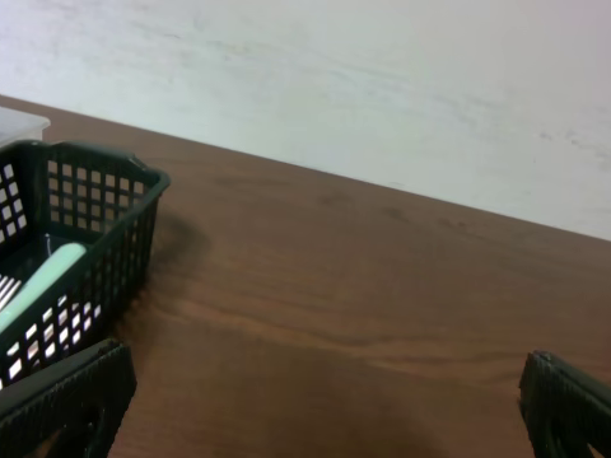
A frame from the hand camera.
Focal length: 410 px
[request] How far are the black basket at pixel (60, 202) and point (545, 107) from each other (m)? Number only.
[reply] 0.579
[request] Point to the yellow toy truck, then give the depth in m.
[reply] Yellow toy truck not found.
